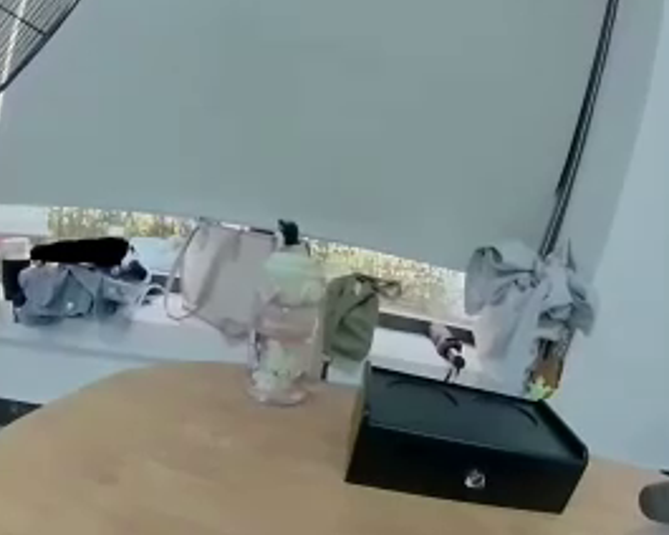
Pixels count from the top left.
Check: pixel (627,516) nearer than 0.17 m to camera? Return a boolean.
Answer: false
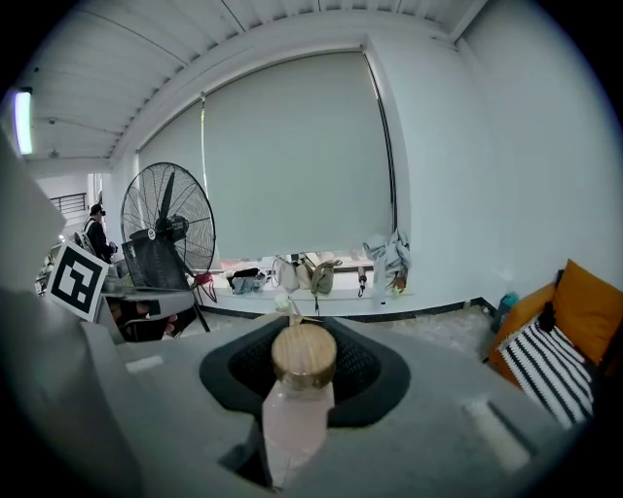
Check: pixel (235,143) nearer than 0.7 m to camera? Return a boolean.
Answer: false
